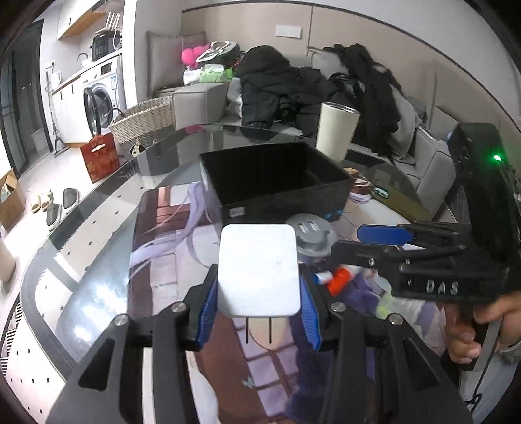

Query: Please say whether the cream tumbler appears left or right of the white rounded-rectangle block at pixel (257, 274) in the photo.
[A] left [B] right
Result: B
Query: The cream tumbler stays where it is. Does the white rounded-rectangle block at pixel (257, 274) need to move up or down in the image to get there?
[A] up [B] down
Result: A
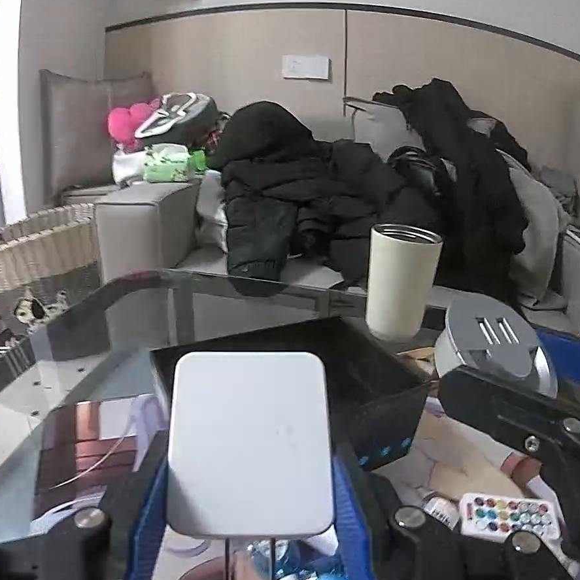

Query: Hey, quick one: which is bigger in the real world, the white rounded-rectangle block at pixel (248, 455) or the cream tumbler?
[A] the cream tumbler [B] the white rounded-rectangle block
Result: A
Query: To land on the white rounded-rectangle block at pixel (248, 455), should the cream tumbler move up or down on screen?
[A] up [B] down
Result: B
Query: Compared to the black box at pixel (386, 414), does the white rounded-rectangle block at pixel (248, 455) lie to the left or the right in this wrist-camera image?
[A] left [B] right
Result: A
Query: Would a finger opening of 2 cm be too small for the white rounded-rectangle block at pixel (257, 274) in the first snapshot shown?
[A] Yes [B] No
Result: A
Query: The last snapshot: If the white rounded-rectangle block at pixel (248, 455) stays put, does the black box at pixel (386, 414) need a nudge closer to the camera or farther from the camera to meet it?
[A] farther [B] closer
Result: B
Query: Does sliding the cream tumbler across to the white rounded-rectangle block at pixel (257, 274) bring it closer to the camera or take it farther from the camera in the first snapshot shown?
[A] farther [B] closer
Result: B
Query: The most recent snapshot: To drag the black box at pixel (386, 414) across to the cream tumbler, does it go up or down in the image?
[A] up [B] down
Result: A
